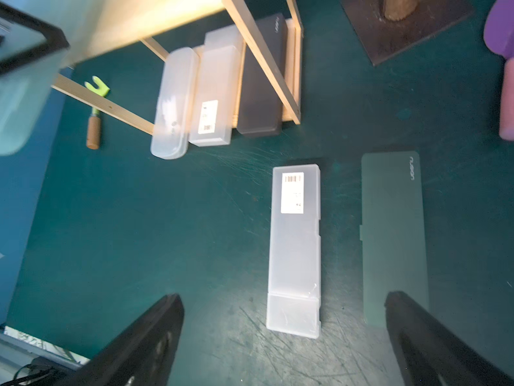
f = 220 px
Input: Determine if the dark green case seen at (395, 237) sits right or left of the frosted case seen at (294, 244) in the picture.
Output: Right
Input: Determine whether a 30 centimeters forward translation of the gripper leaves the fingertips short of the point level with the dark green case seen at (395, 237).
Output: No
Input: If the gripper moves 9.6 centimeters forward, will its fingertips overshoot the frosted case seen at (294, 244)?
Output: No
